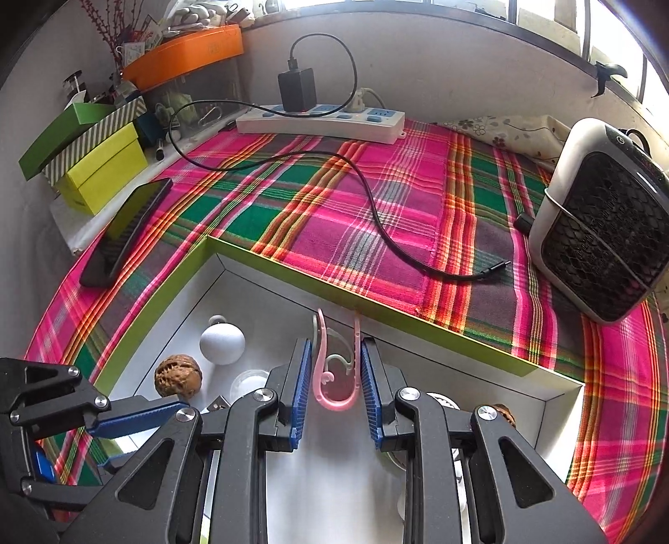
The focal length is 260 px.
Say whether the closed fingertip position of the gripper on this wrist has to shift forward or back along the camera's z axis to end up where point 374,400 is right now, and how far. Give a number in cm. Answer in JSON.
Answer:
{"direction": "back", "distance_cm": 5.3}

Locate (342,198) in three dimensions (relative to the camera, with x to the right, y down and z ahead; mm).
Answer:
(8, -71, 215)

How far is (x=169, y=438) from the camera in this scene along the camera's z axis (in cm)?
5.3

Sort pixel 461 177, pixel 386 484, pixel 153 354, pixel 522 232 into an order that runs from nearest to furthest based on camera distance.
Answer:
pixel 386 484, pixel 153 354, pixel 522 232, pixel 461 177

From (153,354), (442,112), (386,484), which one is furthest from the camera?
(442,112)

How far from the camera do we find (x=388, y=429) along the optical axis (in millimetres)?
67

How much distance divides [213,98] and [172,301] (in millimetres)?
484

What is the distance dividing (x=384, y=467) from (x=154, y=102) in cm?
65.7

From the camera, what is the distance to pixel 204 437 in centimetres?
6.2

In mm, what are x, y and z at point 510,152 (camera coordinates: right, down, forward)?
(265, -192, 280)

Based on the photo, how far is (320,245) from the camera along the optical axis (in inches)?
7.15

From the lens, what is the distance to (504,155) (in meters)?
0.28

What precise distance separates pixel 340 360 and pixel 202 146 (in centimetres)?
40.5

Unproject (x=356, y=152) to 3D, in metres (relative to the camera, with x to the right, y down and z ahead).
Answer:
(0.028, -0.146, 0.268)

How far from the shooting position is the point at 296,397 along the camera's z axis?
79mm

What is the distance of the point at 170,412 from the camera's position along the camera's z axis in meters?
0.09

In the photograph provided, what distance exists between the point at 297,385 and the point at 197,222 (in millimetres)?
198

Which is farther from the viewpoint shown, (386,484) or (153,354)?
(153,354)

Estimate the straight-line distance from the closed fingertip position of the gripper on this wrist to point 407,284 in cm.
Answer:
6.5

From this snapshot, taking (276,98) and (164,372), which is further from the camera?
(276,98)

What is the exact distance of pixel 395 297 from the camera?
6.08 inches

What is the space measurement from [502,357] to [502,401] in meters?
0.04

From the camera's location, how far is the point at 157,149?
366mm

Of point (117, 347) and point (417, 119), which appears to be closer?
point (117, 347)

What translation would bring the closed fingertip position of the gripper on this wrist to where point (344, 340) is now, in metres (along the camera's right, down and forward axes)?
(0.006, -0.003, 0.012)

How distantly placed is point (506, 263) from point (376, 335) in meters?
0.11

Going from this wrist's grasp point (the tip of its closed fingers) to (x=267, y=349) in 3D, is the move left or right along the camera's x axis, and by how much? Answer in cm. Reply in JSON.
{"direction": "left", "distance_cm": 3.8}
